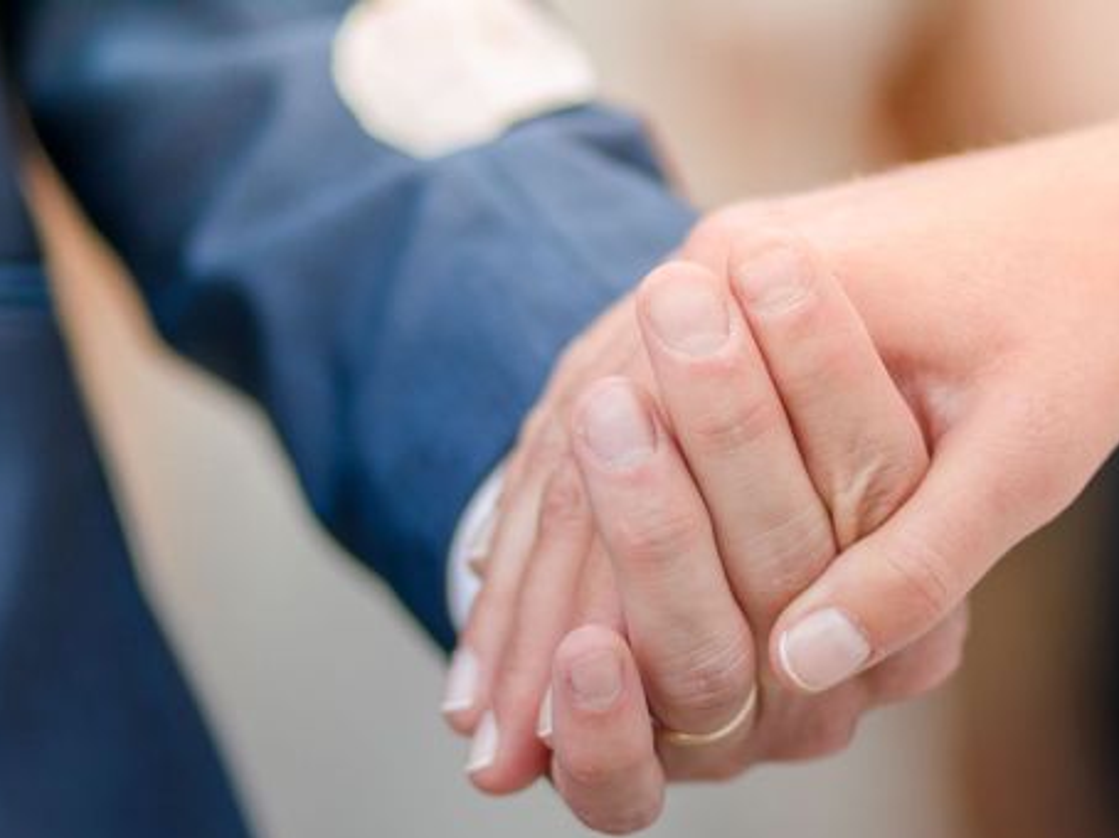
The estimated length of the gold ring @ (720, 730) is 1.9 centimetres.
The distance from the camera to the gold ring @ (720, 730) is 51.1 centimetres.
